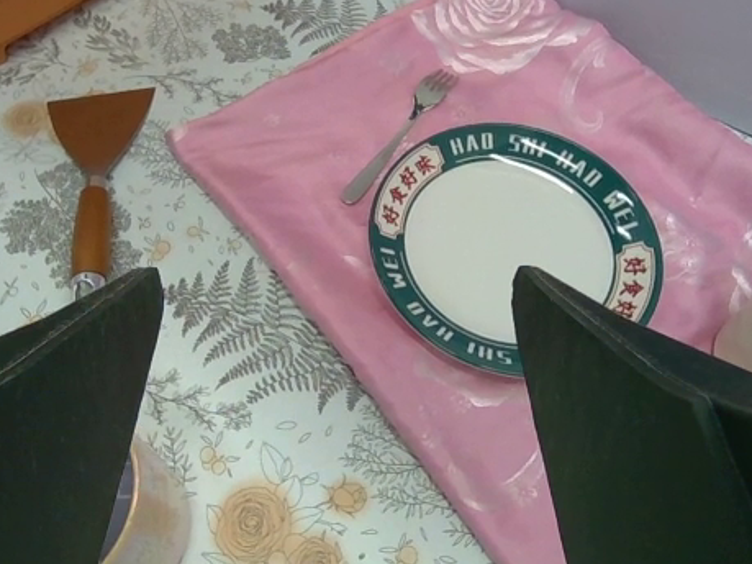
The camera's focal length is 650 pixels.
If the arm jogs its gripper a bit to the left in the camera image, does that move it toward or away from the handle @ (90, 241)? Answer: Toward
If the gripper shifted slightly right, as seen from its camera, would its distance to the handle become smaller or larger? Answer: Larger
